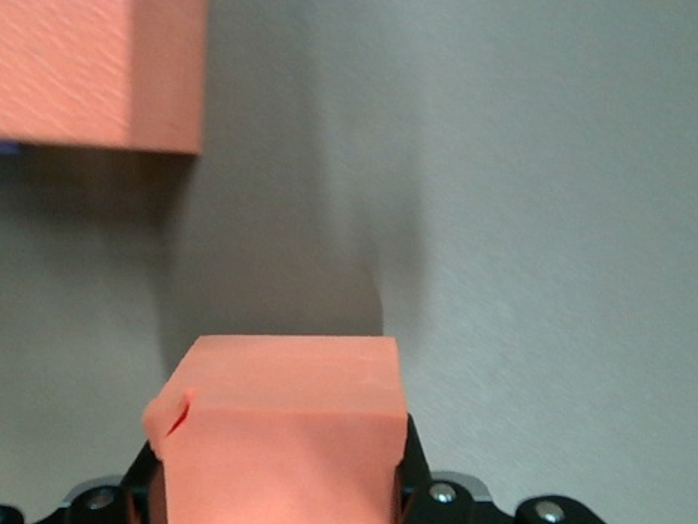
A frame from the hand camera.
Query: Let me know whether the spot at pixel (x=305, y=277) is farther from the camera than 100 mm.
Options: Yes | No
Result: Yes
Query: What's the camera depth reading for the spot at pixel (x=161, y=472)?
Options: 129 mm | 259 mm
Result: 129 mm
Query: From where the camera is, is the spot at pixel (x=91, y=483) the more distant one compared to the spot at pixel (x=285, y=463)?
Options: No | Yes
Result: Yes
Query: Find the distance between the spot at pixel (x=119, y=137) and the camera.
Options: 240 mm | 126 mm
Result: 126 mm
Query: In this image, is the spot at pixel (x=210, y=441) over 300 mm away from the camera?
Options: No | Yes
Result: No
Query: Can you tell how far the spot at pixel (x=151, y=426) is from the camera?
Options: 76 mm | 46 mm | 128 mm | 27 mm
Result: 128 mm
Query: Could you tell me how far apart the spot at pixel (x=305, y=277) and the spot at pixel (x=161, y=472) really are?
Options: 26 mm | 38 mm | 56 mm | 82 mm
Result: 82 mm
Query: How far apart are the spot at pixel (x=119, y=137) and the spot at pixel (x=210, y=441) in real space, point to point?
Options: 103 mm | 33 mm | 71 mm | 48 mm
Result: 71 mm
